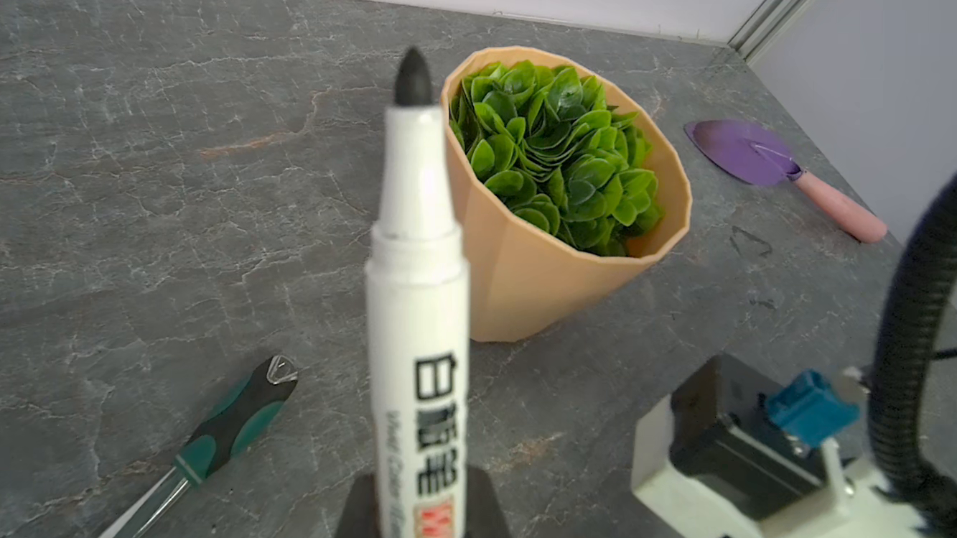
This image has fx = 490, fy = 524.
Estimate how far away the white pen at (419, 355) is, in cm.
6.0
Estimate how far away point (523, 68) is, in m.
0.268
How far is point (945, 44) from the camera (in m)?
0.533
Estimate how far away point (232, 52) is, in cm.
38.9
